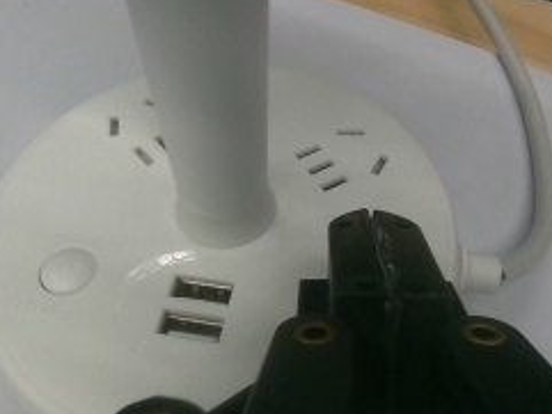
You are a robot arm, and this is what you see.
Prompt: How far back from the lens is the round button? Round it.
Response: 11 cm

Prompt: how far away is the white stem from the camera in this shot
Round it.
Response: 8 cm

